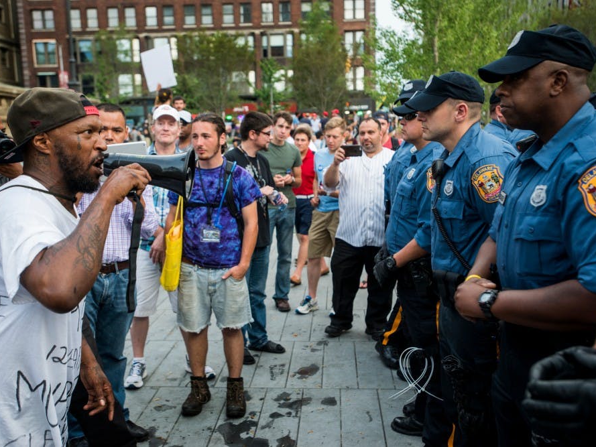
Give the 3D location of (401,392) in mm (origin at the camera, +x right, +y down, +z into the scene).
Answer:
(820, 1335, 4530)

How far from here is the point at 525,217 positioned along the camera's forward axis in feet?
7.41

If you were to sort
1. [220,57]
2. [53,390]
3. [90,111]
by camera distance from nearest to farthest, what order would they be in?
[53,390] < [90,111] < [220,57]

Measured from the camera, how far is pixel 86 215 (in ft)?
6.48

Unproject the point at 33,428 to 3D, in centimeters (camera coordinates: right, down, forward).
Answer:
(-95, 74, 203)

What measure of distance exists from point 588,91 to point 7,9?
7391 cm

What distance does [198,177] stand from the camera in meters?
4.44

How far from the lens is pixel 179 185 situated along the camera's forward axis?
2847 millimetres

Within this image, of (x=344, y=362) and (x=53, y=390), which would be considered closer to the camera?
(x=53, y=390)

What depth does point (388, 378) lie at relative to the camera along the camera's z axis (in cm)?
494

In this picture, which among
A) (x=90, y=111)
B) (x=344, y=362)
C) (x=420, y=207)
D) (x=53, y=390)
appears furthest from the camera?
(x=344, y=362)

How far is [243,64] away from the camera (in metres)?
49.7

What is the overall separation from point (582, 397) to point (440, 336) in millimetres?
1918

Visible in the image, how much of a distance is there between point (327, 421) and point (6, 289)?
2.82 meters

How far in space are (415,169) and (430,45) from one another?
15211mm

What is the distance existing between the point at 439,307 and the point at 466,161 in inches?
35.8

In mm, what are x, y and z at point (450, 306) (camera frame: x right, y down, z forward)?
(807, 439, 3035)

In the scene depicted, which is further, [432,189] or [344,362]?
[344,362]

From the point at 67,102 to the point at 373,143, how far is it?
416 cm

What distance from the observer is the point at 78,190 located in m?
2.31

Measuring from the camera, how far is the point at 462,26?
16.7 meters

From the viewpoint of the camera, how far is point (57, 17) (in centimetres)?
6108

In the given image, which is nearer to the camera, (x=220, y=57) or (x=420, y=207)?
(x=420, y=207)
